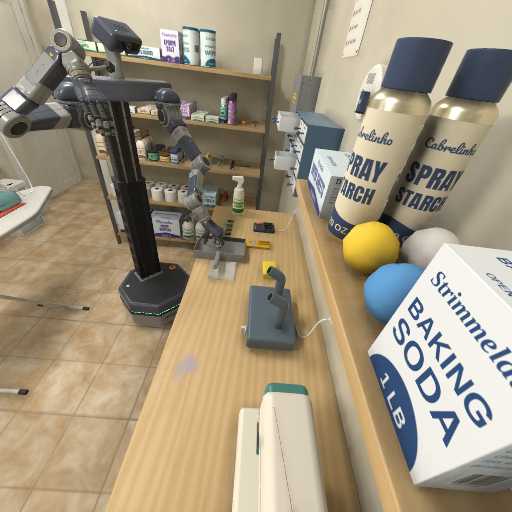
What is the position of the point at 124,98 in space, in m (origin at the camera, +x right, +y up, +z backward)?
(-0.596, 0.714, -1.094)

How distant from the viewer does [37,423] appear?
1.31 m

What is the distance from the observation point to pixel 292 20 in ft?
5.93

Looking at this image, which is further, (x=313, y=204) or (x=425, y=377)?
(x=313, y=204)

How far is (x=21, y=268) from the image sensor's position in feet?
7.17

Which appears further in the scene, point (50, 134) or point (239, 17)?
point (50, 134)

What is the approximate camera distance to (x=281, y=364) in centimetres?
80.1

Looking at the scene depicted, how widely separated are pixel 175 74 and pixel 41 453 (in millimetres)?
2677

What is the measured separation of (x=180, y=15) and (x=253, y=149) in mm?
1086

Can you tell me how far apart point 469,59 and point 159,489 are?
889 mm

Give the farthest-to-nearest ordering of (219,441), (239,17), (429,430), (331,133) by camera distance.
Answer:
(239,17), (331,133), (219,441), (429,430)

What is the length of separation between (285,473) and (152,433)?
0.41 metres

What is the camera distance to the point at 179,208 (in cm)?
277.7

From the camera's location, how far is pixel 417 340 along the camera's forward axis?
0.519 feet

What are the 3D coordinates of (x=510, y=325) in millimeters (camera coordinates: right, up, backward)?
(110, -30, -104)

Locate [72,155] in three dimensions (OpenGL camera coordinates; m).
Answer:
(-2.654, 1.453, -3.490)

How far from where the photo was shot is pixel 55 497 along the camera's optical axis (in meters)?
1.10

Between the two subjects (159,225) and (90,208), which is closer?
(159,225)

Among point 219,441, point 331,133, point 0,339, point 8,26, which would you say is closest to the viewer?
point 219,441

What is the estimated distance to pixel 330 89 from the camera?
3.755 feet

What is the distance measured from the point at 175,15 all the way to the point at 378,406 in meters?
2.61

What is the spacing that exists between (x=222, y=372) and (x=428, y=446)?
0.70 metres

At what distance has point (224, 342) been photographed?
0.84m
